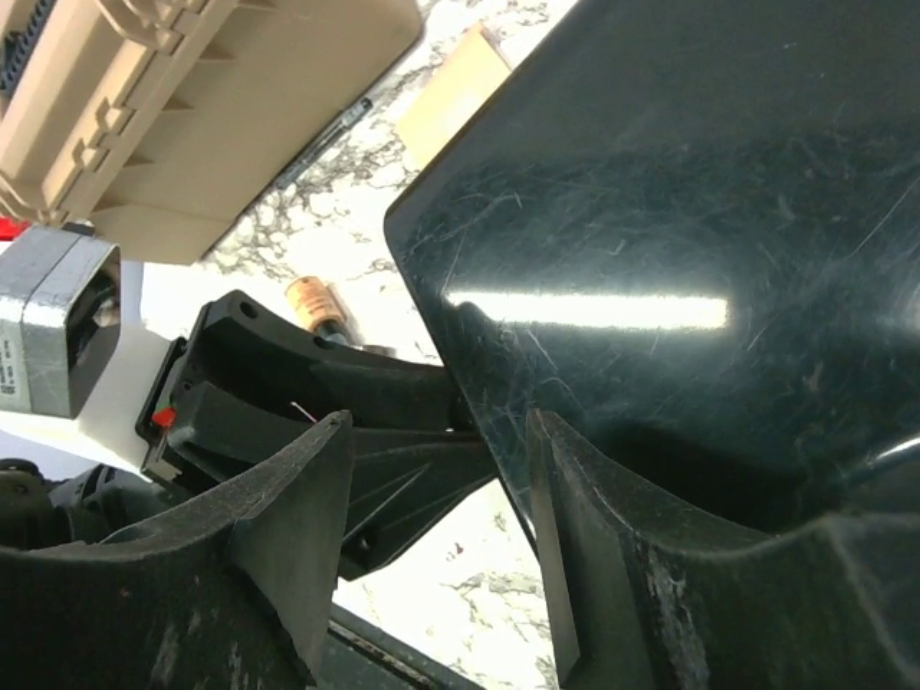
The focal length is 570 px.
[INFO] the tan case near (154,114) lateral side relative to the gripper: left
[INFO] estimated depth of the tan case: 421 mm
